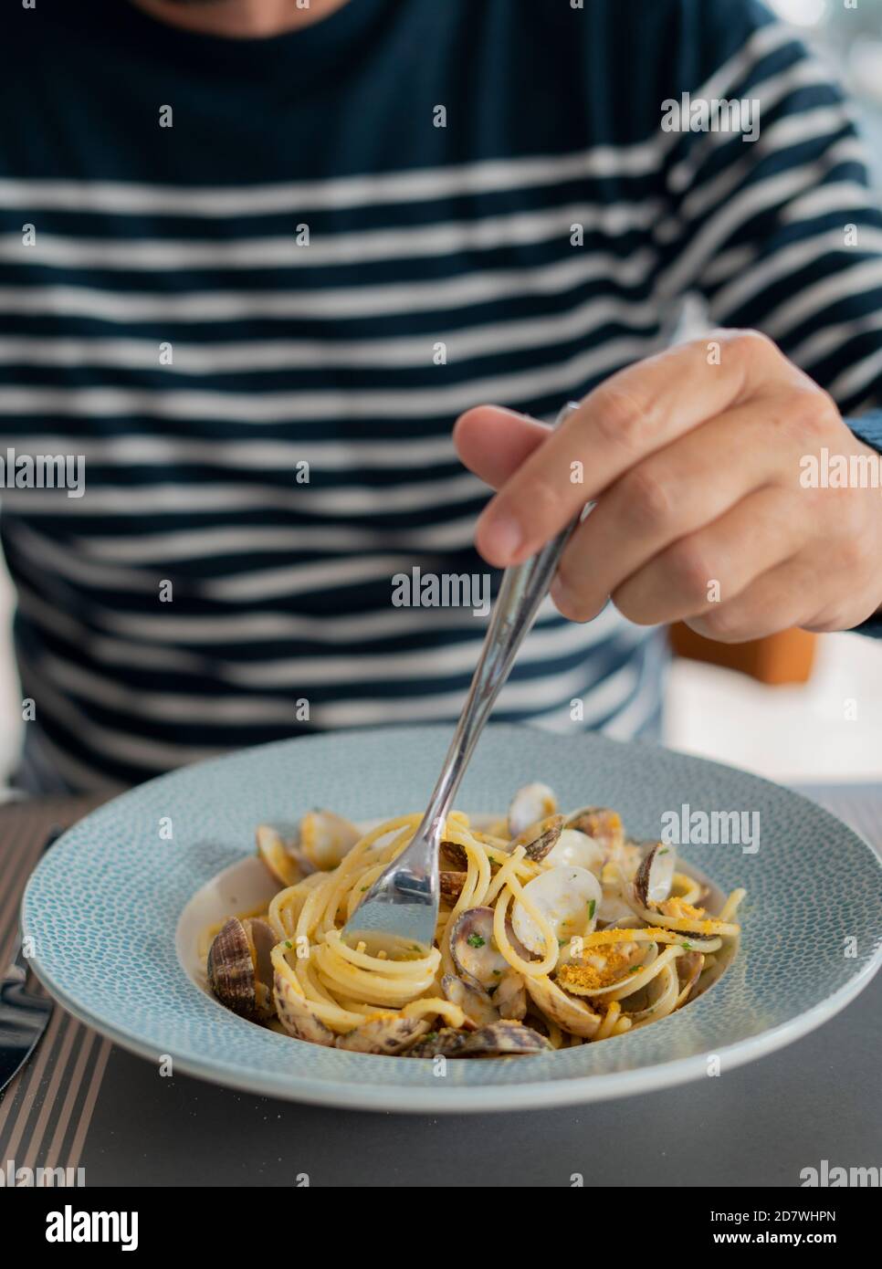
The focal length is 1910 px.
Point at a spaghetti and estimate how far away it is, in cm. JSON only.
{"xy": [491, 949], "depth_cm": 56.6}
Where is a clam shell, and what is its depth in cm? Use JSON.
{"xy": [503, 1041], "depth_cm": 52.1}
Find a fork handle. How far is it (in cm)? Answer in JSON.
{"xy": [498, 660], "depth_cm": 58.2}
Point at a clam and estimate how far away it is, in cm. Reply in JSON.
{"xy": [243, 967], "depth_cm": 56.0}
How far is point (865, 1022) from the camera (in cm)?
58.4
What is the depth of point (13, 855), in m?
0.71
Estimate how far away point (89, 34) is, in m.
0.85
